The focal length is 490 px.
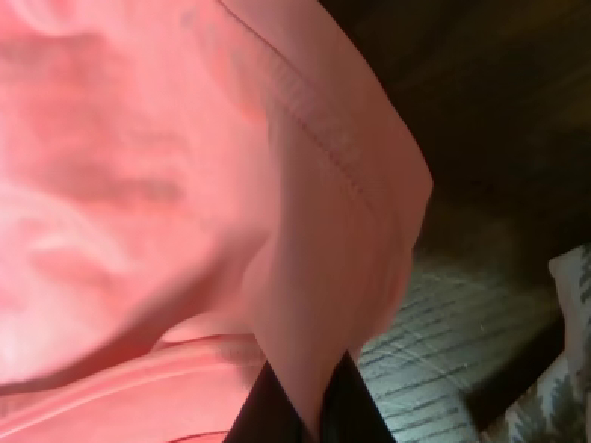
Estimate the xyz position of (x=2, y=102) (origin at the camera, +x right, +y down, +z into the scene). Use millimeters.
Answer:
(-94, -38, 157)

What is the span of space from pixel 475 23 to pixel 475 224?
0.05 m

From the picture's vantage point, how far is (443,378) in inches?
5.46

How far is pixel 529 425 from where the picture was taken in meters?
0.12

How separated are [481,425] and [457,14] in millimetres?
112

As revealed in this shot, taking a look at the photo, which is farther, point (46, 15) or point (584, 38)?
point (46, 15)

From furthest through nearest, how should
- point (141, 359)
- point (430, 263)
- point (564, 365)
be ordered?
point (141, 359), point (430, 263), point (564, 365)

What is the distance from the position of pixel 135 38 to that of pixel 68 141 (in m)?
0.04

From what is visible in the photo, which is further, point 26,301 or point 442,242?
point 26,301

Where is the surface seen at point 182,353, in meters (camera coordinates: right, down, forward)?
(-0.034, 0.040, 0.152)

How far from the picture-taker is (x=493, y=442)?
0.391 feet

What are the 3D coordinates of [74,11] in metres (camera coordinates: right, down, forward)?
(-0.066, -0.063, 0.146)

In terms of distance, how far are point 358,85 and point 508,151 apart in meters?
0.04

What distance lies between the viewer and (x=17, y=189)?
0.519 ft

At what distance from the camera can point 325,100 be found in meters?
0.13

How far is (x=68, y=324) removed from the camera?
0.16 m

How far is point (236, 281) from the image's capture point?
0.14 meters

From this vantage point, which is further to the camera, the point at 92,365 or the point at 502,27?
the point at 92,365

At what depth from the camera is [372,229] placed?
13.0 cm

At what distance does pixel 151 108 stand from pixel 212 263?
0.163 ft

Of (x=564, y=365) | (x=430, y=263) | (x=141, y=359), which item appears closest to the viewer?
(x=564, y=365)

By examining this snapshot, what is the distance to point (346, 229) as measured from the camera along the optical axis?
0.415 ft

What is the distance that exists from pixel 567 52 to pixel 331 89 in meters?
0.06
